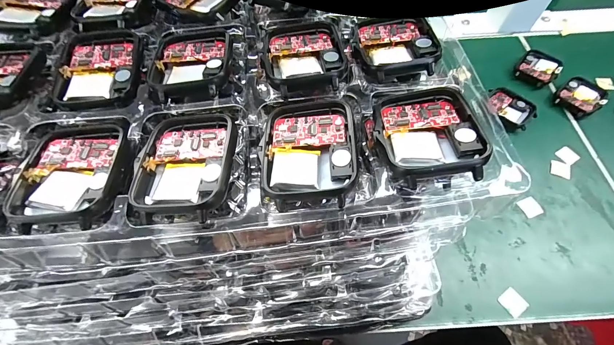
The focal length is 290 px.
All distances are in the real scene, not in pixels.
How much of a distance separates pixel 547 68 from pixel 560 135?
0.266 feet

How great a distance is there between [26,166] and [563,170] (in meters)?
0.369

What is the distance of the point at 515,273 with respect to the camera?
21.8 cm

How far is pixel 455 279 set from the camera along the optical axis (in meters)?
0.218

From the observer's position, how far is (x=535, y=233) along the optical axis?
0.231 metres

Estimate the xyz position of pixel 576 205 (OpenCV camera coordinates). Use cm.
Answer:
(22.5, 2.8, 24.1)

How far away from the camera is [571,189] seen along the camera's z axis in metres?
0.249

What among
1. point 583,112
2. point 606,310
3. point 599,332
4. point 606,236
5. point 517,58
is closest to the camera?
point 606,310

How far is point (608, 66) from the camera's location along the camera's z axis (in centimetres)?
31.8

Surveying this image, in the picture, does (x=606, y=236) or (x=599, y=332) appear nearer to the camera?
(x=606, y=236)

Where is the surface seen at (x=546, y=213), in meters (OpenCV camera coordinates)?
(0.198, 0.034, 0.238)

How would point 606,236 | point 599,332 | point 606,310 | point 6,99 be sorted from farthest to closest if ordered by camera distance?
point 599,332
point 606,236
point 606,310
point 6,99

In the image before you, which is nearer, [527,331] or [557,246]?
[557,246]

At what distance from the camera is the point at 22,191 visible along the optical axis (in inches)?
4.49

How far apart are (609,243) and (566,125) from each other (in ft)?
0.376

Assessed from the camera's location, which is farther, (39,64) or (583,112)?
(583,112)

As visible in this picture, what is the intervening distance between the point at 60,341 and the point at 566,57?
1.651ft

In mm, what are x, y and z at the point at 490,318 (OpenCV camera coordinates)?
(129, 103, 203)

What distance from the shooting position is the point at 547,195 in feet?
0.807

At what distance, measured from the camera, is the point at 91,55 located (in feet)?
0.480

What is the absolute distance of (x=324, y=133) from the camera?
0.392ft

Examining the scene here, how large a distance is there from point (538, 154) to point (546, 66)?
0.113 metres

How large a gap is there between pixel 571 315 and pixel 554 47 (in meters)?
0.291
